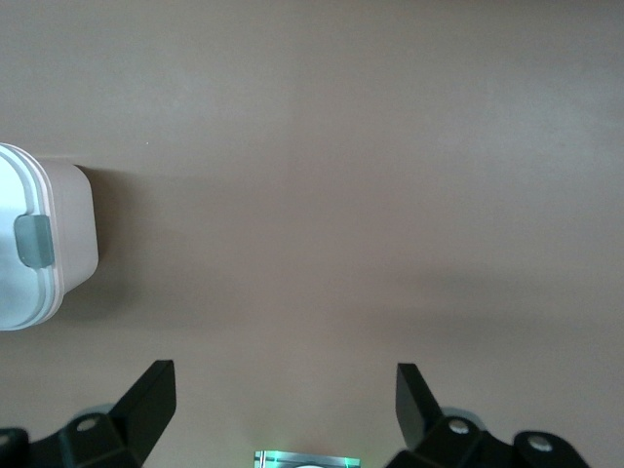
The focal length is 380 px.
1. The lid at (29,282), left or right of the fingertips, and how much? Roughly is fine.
The side-to-side move that centers the gripper on the lid is 33 cm to the left.
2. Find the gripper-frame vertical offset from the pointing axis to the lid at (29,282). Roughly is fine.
The up/down move of the end effector in its own frame that lines it up with the lid at (29,282) is 3 cm down.
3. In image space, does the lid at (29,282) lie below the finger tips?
No.
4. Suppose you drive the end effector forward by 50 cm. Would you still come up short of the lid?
no
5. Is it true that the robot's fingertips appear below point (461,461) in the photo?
No.
